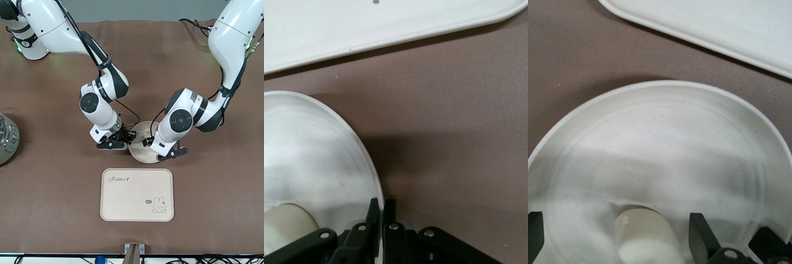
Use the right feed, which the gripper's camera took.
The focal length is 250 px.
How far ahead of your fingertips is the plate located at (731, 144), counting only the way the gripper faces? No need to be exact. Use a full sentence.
The fingertips would come level with the plate located at (731, 144) after a forward move of 1 inch.
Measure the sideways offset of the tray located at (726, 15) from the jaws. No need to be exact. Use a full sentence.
I need to move sideways to line up with the tray located at (726, 15), and the move is 3 inches right.
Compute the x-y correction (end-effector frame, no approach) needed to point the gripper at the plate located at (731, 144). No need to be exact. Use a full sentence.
Aiming the tool tip at the plate located at (731, 144) without moving forward requires 3 inches right and 2 inches up.
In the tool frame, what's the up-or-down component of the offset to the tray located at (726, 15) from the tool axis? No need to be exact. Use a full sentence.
On the wrist cam picture, the tray located at (726, 15) is away from where the fingers aim, vertically, by 5 inches up.
